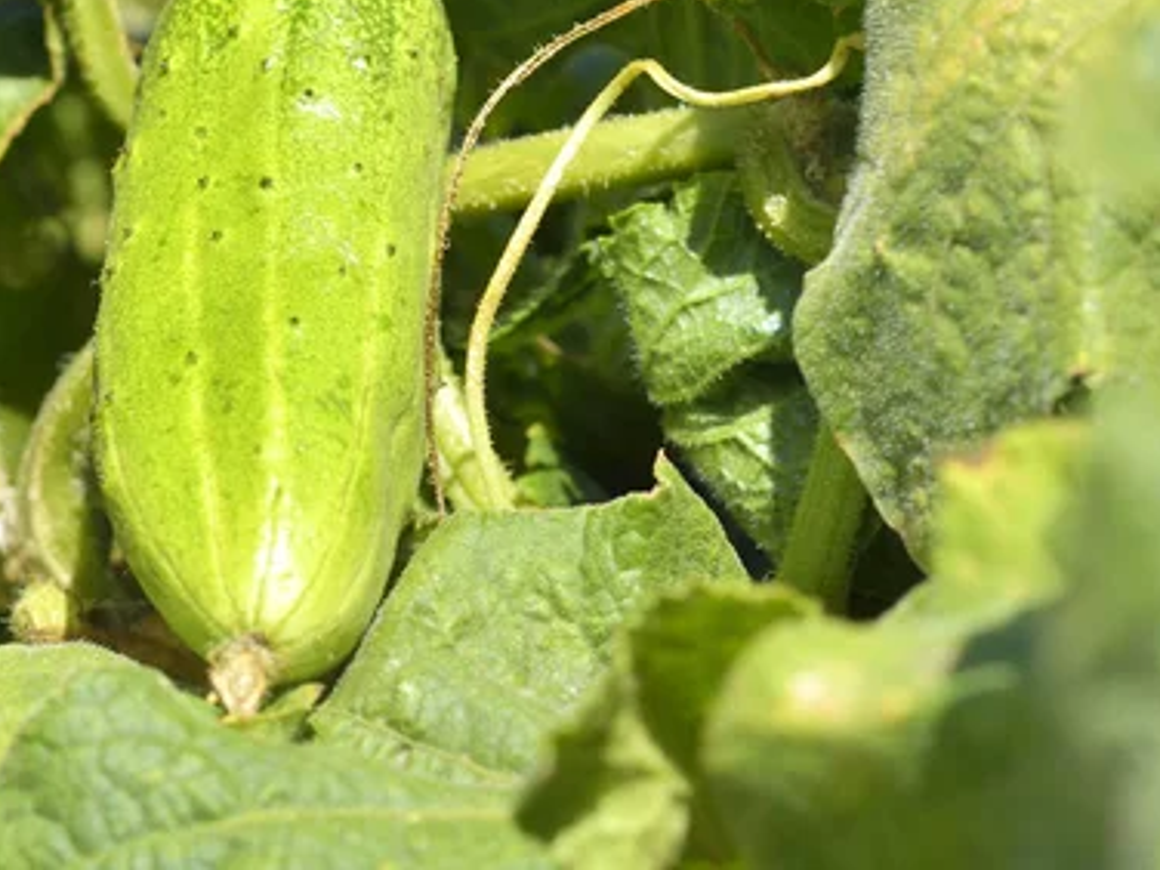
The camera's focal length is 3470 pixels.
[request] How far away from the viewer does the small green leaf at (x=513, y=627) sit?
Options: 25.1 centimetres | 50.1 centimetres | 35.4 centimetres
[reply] 50.1 centimetres
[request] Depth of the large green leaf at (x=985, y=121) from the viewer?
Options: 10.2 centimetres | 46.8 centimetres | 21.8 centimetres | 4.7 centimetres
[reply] 46.8 centimetres
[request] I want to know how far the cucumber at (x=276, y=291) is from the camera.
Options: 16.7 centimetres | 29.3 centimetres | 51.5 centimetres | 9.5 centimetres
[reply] 51.5 centimetres
